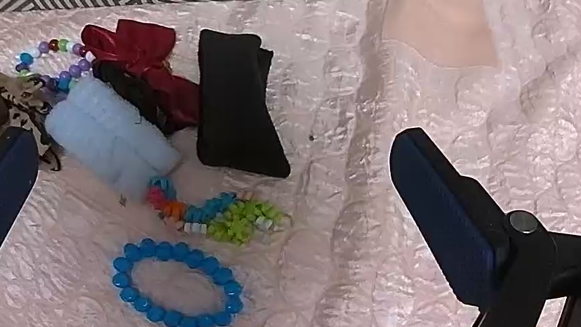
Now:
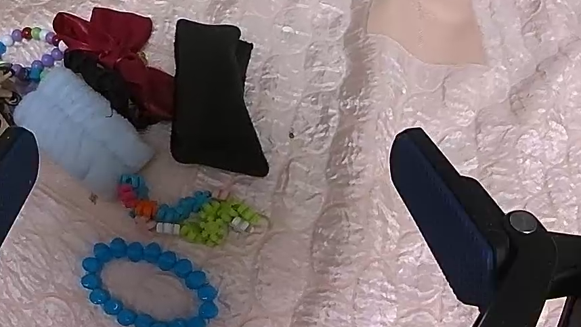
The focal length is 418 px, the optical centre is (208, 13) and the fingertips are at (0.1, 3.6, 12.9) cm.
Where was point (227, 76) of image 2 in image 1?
[249, 83]
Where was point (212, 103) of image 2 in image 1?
[235, 108]
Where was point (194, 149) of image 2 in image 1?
[219, 152]
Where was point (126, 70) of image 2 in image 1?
[153, 78]
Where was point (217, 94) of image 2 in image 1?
[240, 100]
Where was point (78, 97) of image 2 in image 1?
[108, 106]
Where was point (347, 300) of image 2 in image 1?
[366, 293]
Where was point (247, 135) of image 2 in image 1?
[269, 138]
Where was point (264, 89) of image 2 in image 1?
[285, 95]
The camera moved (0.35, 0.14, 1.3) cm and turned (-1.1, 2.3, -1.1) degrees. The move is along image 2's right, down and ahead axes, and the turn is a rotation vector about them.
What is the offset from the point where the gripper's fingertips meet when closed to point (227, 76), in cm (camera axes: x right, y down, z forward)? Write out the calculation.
Same point in image 1: (249, 83)
Lens distortion: small
With the camera's turn undone = (249, 83) rotated by (1.1, -2.3, 1.1) degrees = (231, 75)
Shift in x = 231 - 227 = 4 px, too small to triangulate
Depth ≈ 23.6 cm
Right of the camera = (x - centre x) · depth / focal length = (227 - 208) · 23.6 / 418 = 1.1 cm
Down from the camera = (y - centre y) · depth / focal length = (76 - 13) · 23.6 / 418 = 3.6 cm
From the fingertips = (right, down, depth) - fingertips = (1.1, 3.6, 23.6) - (0.1, 3.6, 12.9) = (1.0, 0.0, 10.7) cm
If I closed now, would that point be between the fingertips? no
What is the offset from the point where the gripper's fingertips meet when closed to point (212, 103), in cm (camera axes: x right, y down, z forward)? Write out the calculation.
Same point in image 1: (235, 108)
Lens distortion: small
With the camera's turn undone = (235, 108) rotated by (1.1, -2.3, 1.1) degrees = (216, 100)
Shift in x = 216 - 212 = 4 px, too small to triangulate
Depth ≈ 22.6 cm
Right of the camera = (x - centre x) · depth / focal length = (212 - 208) · 22.6 / 418 = 0.2 cm
Down from the camera = (y - centre y) · depth / focal length = (103 - 13) · 22.6 / 418 = 4.9 cm
From the fingertips = (right, down, depth) - fingertips = (0.2, 4.9, 22.6) - (0.1, 3.6, 12.9) = (0.1, 1.3, 9.7) cm
If I closed now, would that point be between the fingertips? no
